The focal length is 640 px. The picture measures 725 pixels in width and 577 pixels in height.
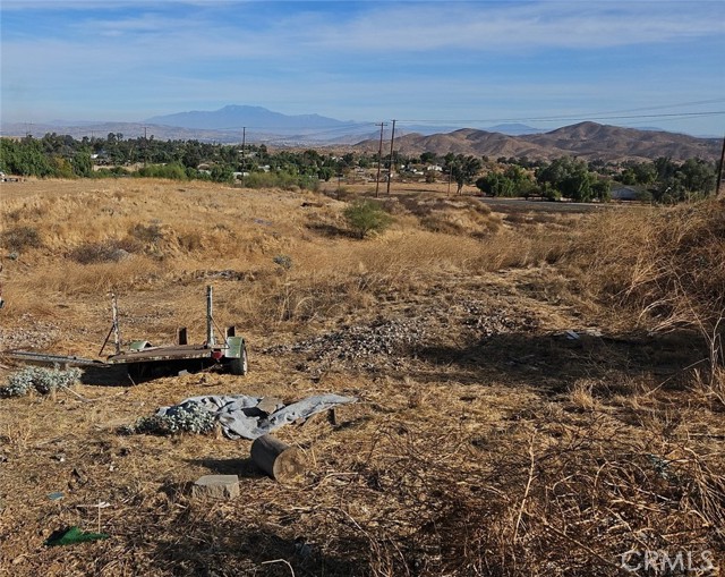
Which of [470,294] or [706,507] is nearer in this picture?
[706,507]

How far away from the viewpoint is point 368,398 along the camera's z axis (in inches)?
256

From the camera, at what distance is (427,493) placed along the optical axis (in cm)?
386

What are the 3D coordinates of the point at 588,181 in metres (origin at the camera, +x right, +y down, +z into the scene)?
(20.12, -9.48, 56.69)

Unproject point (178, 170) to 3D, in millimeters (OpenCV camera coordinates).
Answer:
(-13768, -8812, 47625)

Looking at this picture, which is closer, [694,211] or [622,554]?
[622,554]

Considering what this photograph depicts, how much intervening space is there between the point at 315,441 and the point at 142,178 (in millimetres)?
41930

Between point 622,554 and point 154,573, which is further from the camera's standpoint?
point 154,573

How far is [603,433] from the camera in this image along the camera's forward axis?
4.92 meters

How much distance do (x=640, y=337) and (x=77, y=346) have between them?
302 inches

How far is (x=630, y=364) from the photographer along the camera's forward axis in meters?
7.42

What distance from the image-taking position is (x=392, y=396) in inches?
258

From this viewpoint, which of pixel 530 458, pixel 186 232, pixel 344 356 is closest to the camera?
pixel 530 458

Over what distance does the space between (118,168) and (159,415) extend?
56.3m

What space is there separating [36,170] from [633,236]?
1682 inches

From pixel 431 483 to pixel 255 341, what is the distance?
18.6 feet

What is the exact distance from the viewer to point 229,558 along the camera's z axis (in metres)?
3.55

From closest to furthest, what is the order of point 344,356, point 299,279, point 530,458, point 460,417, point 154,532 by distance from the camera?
1. point 530,458
2. point 154,532
3. point 460,417
4. point 344,356
5. point 299,279

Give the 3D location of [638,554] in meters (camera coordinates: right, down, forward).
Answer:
(1.14, 1.10, 2.63)

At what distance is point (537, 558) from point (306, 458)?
243 cm

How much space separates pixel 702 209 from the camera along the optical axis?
1100 centimetres

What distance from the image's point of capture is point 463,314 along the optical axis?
9.66 meters

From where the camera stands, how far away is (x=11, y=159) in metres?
42.8
